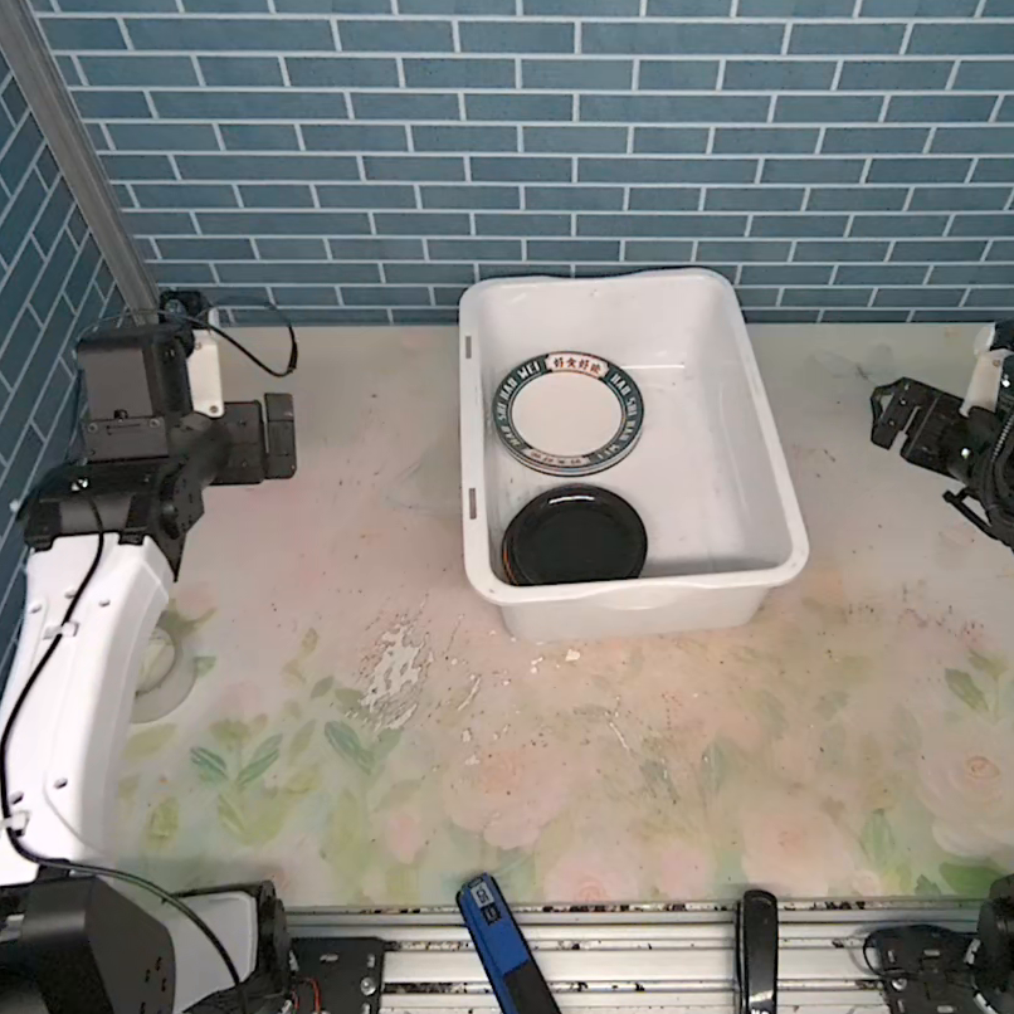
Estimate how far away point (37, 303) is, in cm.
98.8
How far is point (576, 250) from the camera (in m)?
1.176
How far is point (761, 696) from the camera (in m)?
0.918
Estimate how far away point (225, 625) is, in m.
0.963
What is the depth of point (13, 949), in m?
0.439
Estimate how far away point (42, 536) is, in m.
0.506
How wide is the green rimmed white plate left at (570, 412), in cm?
18.6
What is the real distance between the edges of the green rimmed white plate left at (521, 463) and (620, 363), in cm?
18.6
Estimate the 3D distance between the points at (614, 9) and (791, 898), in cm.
85.5
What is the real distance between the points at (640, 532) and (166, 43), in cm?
71.2
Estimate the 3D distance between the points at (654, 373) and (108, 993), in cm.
88.4
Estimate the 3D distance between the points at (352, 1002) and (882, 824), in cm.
47.9
